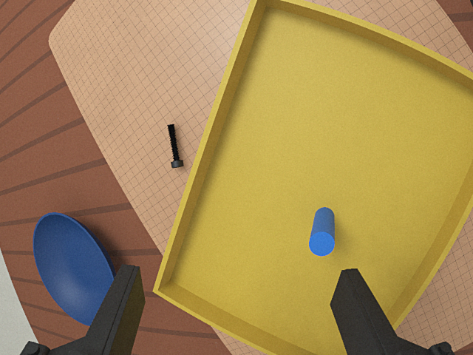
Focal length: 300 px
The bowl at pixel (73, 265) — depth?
about 15 in
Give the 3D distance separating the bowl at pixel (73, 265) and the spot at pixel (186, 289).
about 8 in
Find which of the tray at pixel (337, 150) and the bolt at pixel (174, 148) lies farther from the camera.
the bolt
